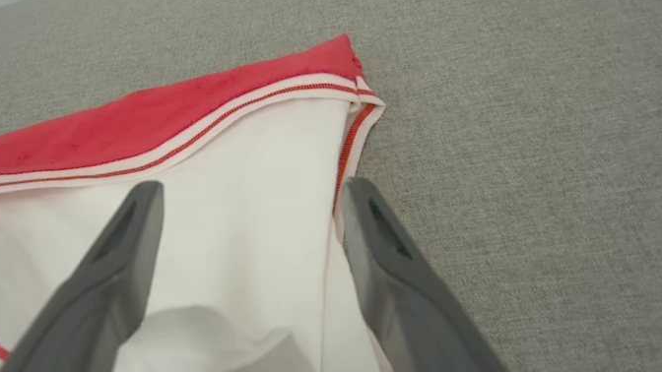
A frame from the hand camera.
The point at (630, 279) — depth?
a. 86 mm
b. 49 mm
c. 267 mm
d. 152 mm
d.
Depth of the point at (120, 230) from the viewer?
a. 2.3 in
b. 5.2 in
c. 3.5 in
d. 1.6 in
c.
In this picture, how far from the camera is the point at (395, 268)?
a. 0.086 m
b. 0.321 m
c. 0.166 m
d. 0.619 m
a.
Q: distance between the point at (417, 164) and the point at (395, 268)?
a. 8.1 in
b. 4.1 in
b.
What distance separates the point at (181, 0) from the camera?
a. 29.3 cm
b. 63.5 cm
a.
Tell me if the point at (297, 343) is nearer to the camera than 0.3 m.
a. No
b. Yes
b.
